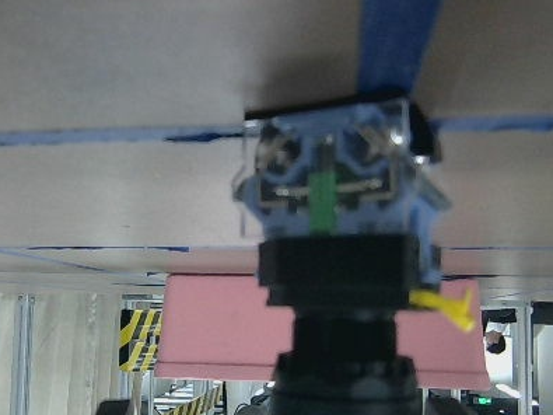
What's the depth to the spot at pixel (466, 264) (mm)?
484 mm.

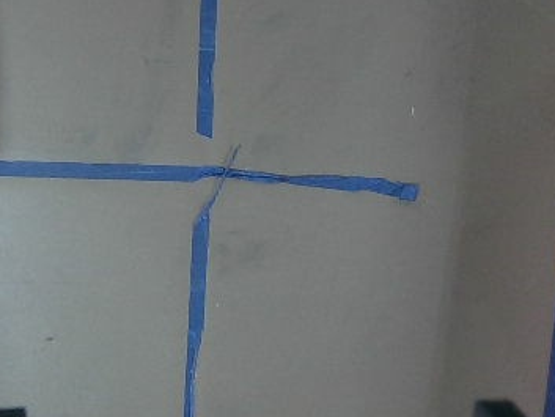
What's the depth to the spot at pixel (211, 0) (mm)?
428 mm.

